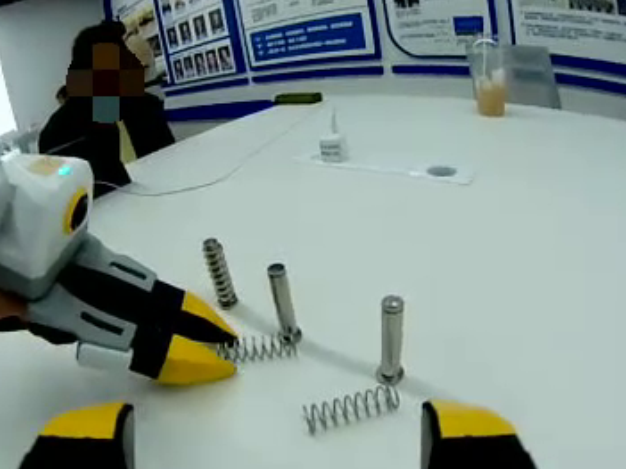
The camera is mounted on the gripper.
Operator: Depth to point (371,8), please. Answer in millimeters. Reply in plain English.
Robot: The scene depth at point (371,8) is 2035 millimeters.
Operator: Depth to point (350,150), please. Answer in millimeters. Reply in plain English.
Robot: The scene depth at point (350,150) is 619 millimeters.
Operator: Depth to point (370,234), please. Answer in millimeters. Reply in plain English.
Robot: The scene depth at point (370,234) is 366 millimeters.
Operator: Depth to point (227,166), please. Answer in millimeters. Reply in plain English.
Robot: The scene depth at point (227,166) is 639 millimeters.
Operator: Depth to point (8,286), please. Answer in millimeters. Reply in plain English.
Robot: The scene depth at point (8,286) is 151 millimeters.
Operator: Depth to point (485,120), please. Answer in millimeters. Reply in plain English.
Robot: The scene depth at point (485,120) is 728 millimeters.
Operator: How far away from the viewer does point (177,179) sit (millimeters)? Reply in plain English.
Robot: Point (177,179) has a depth from the camera of 626 millimeters.
Operator: Not the pixel distance, the real one: how far is point (350,150) from point (177,179) (millimeters)? Reply in plain English.
Robot: The distance separating point (350,150) and point (177,179) is roughly 305 millimeters.
